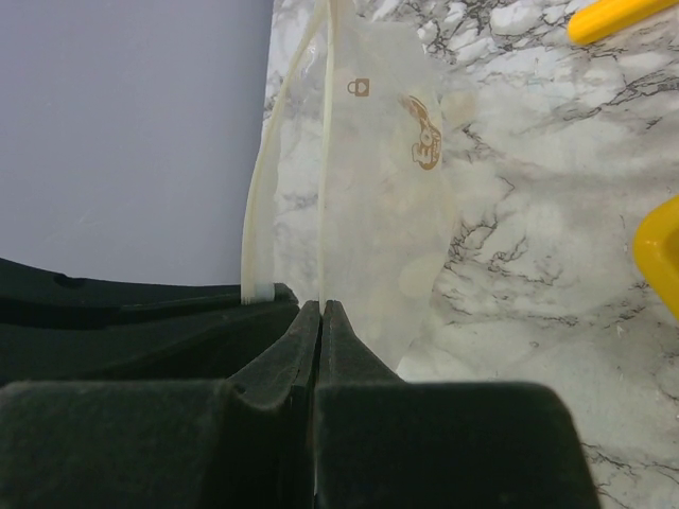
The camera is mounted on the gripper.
Input: Is the spot at pixel (289, 245) nearer the camera than the spot at pixel (436, 264) is?
Output: No.
Input: Is the spot at pixel (211, 325) nearer the camera than the spot at pixel (266, 77) is?
Output: Yes.
Input: Is the spot at pixel (514, 176) nearer the camera than the spot at pixel (298, 241) is?
Output: Yes.
Input: Looking at this photo, what's the depth of the spot at pixel (167, 187)?
Output: 58.1 cm.
Input: Find the distance between the spot at pixel (514, 176) and the spot at pixel (167, 187).
Output: 47.1 cm.
Input: Not the pixel distance, the real one: how far is the spot at pixel (266, 77) from the spot at pixel (289, 245)?
Output: 24.6 cm.
Input: Give an estimate of the distance between the spot at pixel (298, 241) and the spot at pixel (211, 325).
Output: 37.0 cm.
